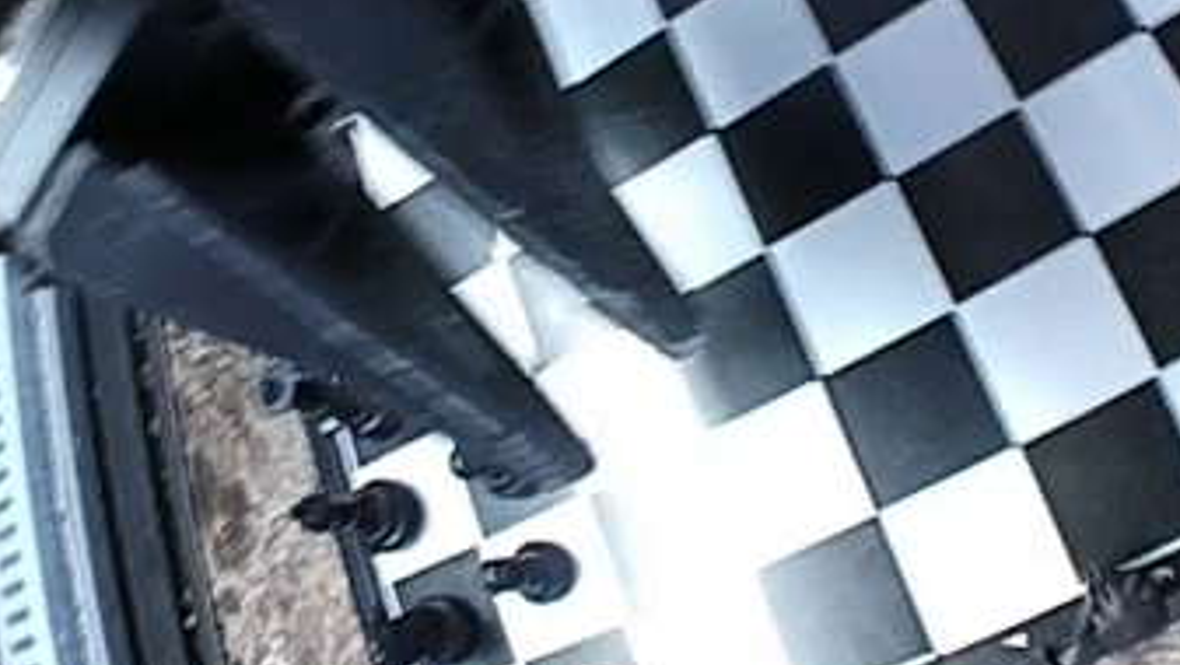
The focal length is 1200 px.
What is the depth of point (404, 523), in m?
0.292
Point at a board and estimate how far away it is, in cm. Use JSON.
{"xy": [1094, 253], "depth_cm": 22.7}
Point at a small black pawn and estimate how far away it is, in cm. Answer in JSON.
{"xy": [540, 572], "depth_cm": 26.7}
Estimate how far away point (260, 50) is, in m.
0.173
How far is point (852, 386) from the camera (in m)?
0.247
